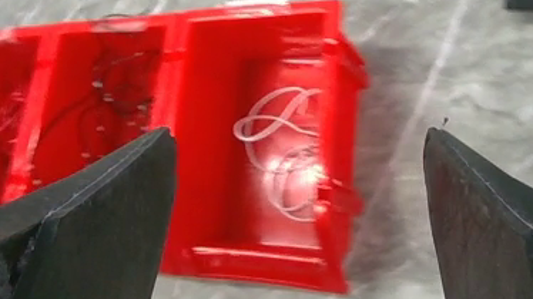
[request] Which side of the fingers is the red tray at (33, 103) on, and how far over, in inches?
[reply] left 8.3
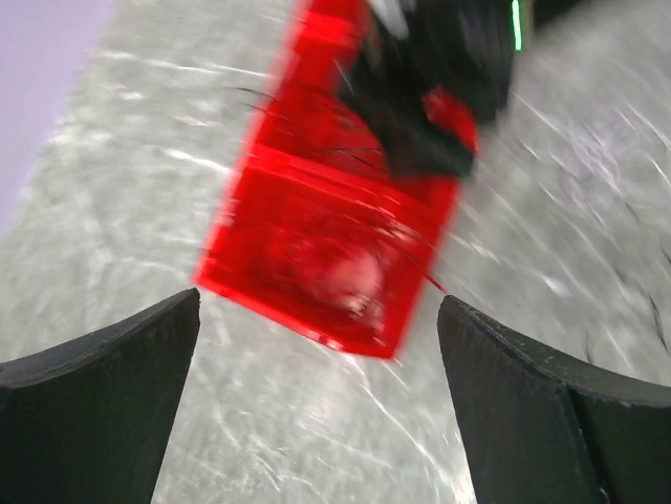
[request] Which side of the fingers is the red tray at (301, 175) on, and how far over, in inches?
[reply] left 0.9
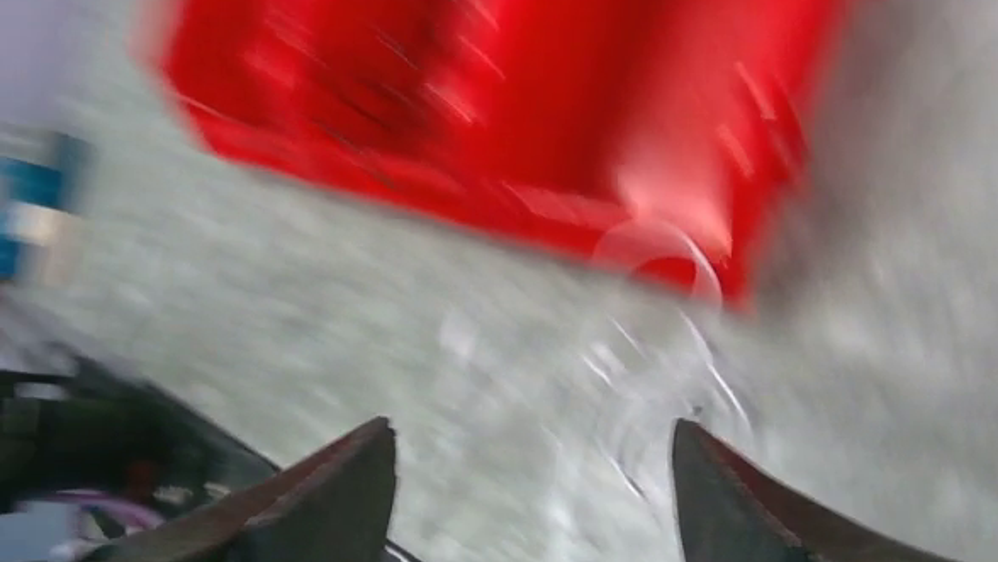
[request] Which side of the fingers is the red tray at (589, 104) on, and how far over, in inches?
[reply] right 0.8
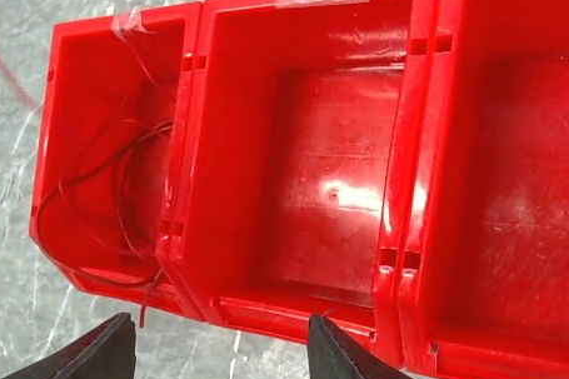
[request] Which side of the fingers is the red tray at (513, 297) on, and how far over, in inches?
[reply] right 5.7
